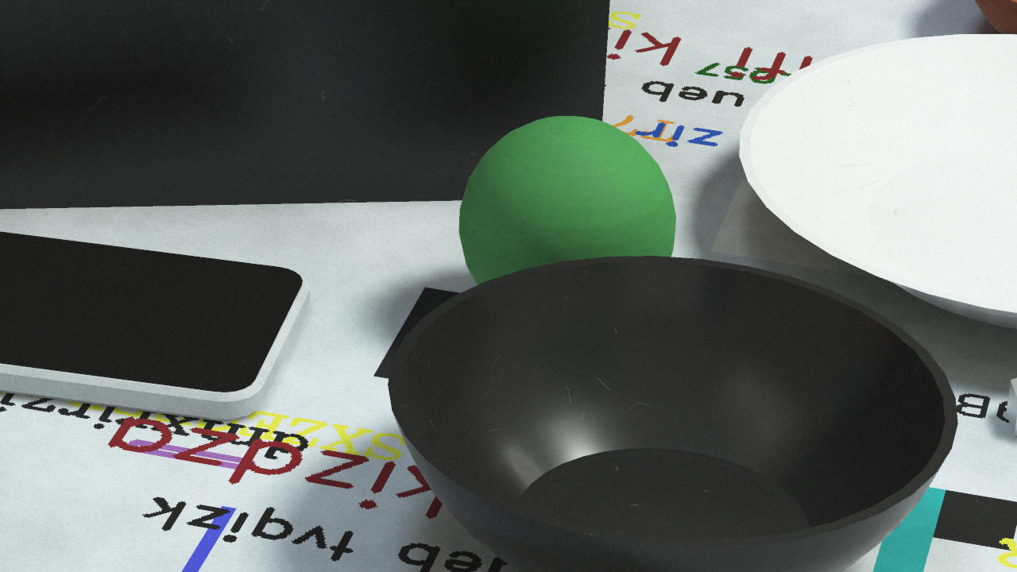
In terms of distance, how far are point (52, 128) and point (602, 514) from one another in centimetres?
21.5

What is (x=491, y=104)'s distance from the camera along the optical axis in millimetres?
982

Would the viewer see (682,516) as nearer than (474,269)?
Yes

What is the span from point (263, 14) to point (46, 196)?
3.18 inches

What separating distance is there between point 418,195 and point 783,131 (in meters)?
0.105

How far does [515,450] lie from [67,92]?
18.5cm

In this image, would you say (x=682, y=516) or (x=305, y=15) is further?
(x=305, y=15)

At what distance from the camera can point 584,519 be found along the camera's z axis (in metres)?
0.845

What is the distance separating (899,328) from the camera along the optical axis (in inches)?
33.69

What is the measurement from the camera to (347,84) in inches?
38.33

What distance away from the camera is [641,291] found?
88.1 cm

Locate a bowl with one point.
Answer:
[670, 418]

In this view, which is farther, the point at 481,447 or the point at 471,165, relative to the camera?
the point at 471,165

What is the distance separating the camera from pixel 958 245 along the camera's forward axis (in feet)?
3.203

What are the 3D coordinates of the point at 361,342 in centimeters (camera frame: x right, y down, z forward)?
(-3.8, 1.5, 92.3)

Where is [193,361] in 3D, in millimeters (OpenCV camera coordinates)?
(-80, 19, 894)

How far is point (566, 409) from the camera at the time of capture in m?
0.873

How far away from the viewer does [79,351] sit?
0.896 m
